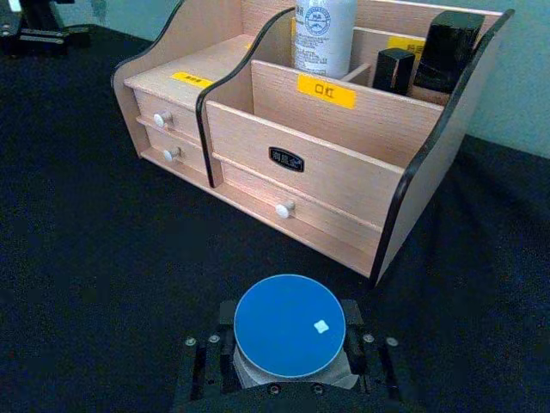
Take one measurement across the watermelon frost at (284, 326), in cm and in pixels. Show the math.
Physical size ≈ 4.6 cm
Opposite edges: (234, 326), (345, 326)
Apparent size = 345 - 234 = 111 px
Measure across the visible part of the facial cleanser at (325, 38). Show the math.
Physical size ≈ 4.3 cm
Opposite edges: (295, 37), (352, 39)
Apparent size = sqrt((352 - 295)^2 + (39 - 37)^2) = 57 px
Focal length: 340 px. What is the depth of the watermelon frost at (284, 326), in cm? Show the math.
Distance = focal length * physical size / apparent size = 340 * 4.6 / 111 = 14.1 cm
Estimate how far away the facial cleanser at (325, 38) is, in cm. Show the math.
Distance = focal length * physical size / apparent size = 340 * 4.3 / 57 = 25.6 cm
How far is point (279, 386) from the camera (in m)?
0.103
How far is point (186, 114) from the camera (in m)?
0.289
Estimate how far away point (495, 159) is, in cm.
33.9
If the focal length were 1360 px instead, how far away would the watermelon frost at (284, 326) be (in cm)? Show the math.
Distance = focal length * physical size / apparent size = 1360 * 4.6 / 111 = 56.4 cm
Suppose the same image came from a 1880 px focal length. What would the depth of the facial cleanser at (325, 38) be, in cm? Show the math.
Distance = focal length * physical size / apparent size = 1880 * 4.3 / 57 = 141.8 cm
